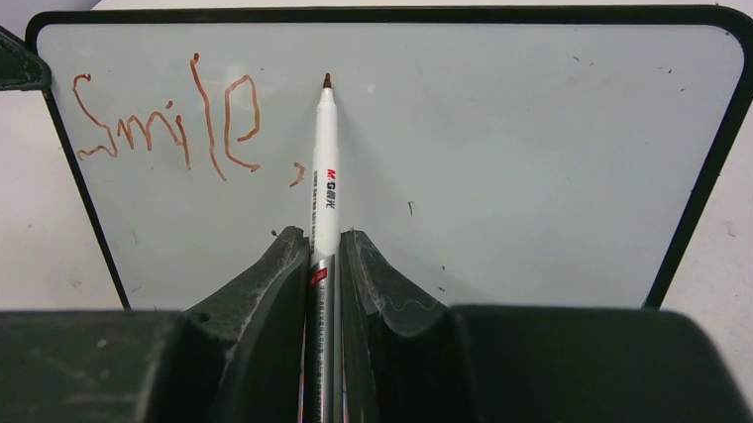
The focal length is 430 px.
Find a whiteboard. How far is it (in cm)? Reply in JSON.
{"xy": [529, 116], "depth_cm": 16.5}
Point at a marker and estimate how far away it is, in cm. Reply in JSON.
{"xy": [322, 359], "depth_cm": 11.2}
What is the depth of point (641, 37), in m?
0.143
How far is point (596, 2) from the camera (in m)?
0.421
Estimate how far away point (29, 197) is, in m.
0.402
